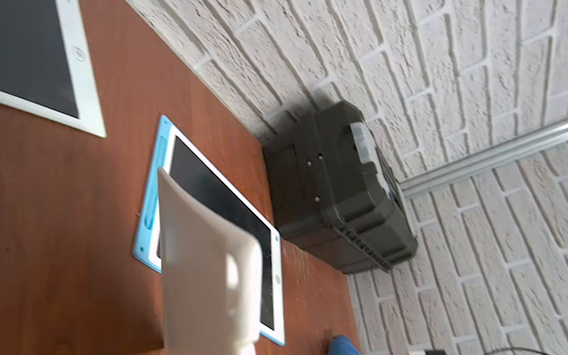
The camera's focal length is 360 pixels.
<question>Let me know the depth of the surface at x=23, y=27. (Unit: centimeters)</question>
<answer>I'd say 29.6 centimeters.</answer>
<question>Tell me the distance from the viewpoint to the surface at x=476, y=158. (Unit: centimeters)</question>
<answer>The surface at x=476, y=158 sits about 87.0 centimeters away.</answer>
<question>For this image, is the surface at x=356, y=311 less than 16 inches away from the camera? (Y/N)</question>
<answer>N</answer>
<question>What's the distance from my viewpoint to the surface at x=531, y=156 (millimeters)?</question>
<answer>The camera is 844 millimeters from the surface at x=531, y=156.</answer>
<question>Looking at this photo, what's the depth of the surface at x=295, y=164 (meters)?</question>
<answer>The camera is 0.620 meters from the surface at x=295, y=164.</answer>
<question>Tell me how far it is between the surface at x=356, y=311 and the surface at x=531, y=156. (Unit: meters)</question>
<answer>Approximately 0.480 meters.</answer>
